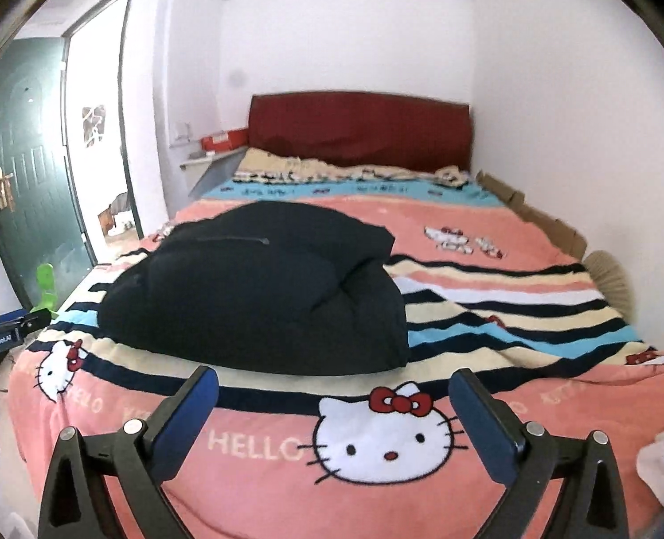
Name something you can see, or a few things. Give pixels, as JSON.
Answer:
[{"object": "wall", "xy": [594, 174]}]

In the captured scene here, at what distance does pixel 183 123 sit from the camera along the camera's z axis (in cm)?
128.3

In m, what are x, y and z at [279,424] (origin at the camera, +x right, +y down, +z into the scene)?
(-0.059, 0.169, 0.262)

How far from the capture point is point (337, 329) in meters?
0.317

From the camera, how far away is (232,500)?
0.588 ft

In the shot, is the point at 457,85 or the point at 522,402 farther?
the point at 457,85

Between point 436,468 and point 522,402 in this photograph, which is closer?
point 436,468

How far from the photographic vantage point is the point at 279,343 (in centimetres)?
31.3

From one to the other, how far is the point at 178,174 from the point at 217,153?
0.267 meters

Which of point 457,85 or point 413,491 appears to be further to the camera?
point 457,85

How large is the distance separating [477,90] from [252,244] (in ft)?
6.013

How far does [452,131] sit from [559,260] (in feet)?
4.086

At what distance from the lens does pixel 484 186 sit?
4.478 ft

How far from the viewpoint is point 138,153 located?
1.143 metres

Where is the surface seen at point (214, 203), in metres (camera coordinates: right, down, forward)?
(-0.522, -0.303, 1.116)

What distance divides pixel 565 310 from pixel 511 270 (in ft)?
0.677

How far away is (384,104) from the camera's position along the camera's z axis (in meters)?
1.481

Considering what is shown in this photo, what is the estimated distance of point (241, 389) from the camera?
307 millimetres
